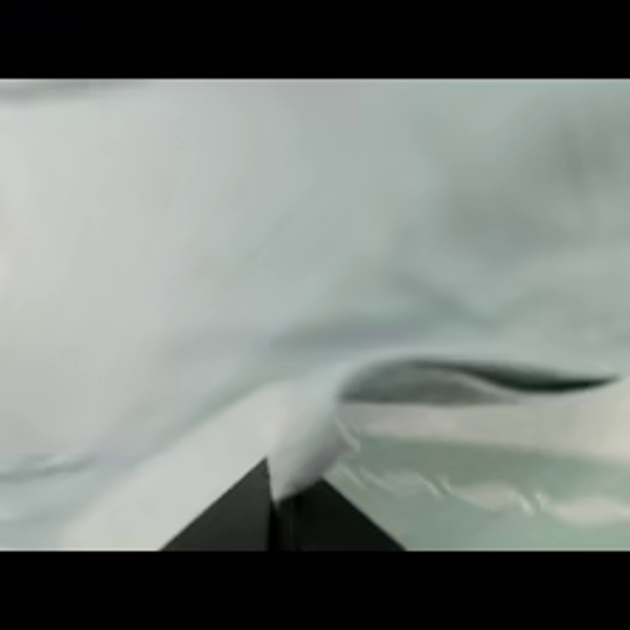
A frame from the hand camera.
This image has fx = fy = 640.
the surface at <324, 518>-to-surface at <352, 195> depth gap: 87 mm
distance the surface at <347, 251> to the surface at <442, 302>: 41 mm
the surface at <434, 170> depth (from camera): 212 mm
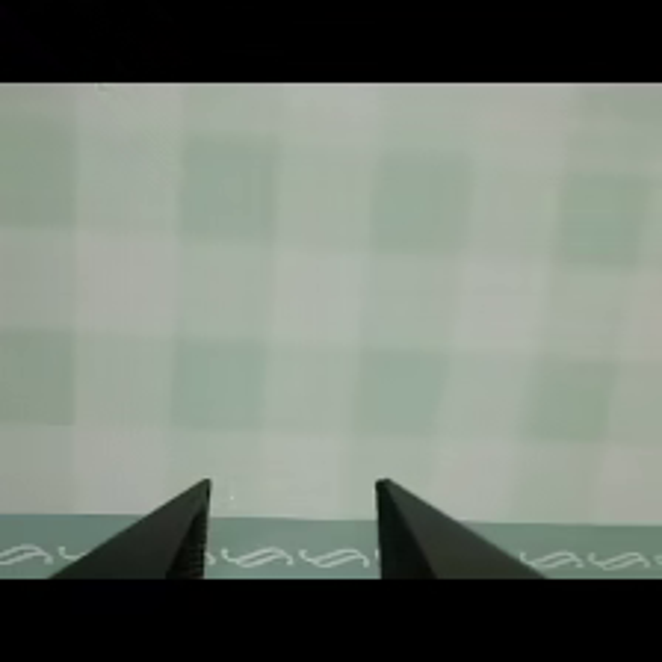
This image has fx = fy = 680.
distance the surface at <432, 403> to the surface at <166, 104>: 178 mm
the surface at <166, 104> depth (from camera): 278 mm
